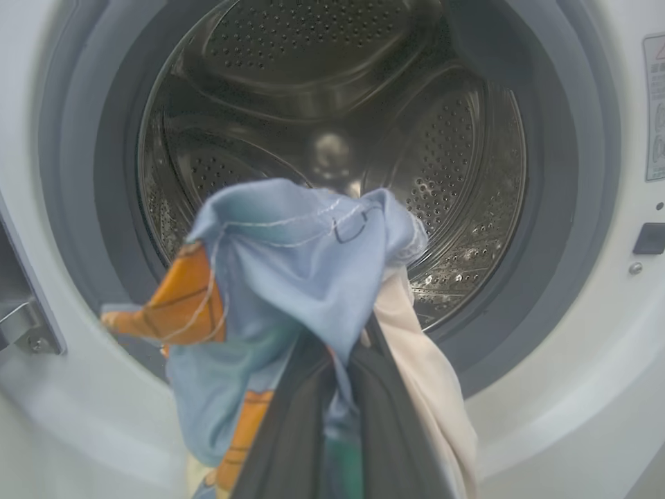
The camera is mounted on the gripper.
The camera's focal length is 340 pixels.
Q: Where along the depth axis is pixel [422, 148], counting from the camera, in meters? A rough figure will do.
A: 0.53 m
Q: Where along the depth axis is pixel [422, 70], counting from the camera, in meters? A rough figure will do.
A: 0.47 m
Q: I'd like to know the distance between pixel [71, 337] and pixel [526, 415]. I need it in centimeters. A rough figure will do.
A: 34 cm
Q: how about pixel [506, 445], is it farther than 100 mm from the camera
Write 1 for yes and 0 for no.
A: 1
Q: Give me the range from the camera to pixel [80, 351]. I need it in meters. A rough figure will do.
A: 0.23 m
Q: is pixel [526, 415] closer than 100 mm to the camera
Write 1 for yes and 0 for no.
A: 0
